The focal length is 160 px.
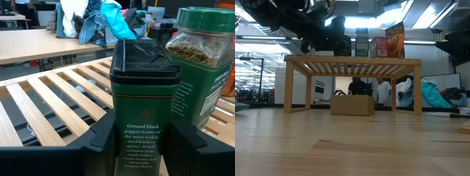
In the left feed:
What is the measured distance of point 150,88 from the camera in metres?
0.07

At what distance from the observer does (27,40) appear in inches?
47.43

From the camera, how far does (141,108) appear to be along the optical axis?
2.99 inches

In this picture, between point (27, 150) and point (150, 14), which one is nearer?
point (27, 150)

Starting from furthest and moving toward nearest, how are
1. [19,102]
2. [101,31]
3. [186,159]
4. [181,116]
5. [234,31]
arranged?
[101,31] → [19,102] → [181,116] → [234,31] → [186,159]

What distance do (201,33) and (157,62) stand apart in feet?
0.20

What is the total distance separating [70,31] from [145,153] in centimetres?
140.3

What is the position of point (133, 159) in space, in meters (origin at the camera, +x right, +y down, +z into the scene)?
(0.009, 0.040, 0.090)

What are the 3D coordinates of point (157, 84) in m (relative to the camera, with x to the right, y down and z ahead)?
(0.017, -0.001, 0.070)

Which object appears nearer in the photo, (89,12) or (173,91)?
(173,91)

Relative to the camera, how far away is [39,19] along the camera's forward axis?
10.854 ft

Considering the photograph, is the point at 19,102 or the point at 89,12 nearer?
the point at 19,102

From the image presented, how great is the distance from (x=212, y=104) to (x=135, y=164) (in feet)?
0.33

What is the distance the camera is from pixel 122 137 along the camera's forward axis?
0.08 metres

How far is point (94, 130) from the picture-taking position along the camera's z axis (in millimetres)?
73

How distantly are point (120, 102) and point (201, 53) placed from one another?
7.9cm

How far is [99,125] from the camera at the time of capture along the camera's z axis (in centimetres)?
7.8

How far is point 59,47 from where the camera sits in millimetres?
1111

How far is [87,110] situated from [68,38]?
4.281ft

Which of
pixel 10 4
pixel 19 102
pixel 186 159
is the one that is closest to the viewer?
pixel 186 159

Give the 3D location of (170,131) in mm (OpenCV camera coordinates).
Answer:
(25, 20, 77)

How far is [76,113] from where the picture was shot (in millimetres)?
190

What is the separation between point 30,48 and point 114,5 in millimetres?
702
